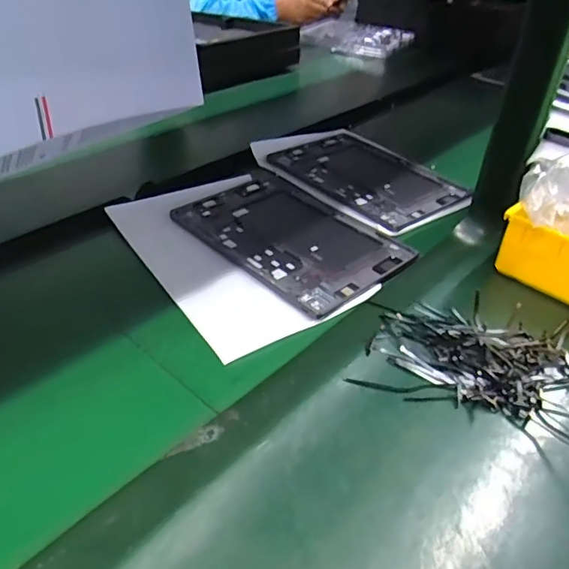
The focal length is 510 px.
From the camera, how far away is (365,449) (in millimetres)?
375

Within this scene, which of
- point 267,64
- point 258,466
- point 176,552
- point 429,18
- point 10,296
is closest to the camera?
point 176,552

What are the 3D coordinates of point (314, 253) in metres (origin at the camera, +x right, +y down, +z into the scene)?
(0.034, -0.035, 0.573)

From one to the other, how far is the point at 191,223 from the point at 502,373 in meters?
0.37

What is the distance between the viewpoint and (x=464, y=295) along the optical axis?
0.52 m

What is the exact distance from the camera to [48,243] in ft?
1.86

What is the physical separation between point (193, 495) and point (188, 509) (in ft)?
0.03

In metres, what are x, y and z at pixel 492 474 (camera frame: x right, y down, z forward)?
(0.147, 0.135, 0.362)

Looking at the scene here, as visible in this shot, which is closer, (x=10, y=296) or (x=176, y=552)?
(x=176, y=552)

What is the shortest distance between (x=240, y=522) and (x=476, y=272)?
36.5 centimetres

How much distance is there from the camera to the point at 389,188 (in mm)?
699

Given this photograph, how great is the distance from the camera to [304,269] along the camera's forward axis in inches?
21.39

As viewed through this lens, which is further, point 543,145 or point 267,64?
point 267,64

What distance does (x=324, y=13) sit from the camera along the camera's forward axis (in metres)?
1.41

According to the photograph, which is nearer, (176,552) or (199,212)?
(176,552)

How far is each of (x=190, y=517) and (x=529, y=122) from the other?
1.581 feet

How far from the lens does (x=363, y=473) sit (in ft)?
1.18

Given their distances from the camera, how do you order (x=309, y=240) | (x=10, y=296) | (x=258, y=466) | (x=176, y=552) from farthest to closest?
(x=309, y=240), (x=10, y=296), (x=258, y=466), (x=176, y=552)

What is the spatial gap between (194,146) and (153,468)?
798 millimetres

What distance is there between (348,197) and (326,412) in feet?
1.17

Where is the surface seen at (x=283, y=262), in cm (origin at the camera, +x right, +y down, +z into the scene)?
(-0.1, -2.4, 55.4)

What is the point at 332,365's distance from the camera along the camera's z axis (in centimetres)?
43.2

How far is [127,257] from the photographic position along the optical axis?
21.65 inches
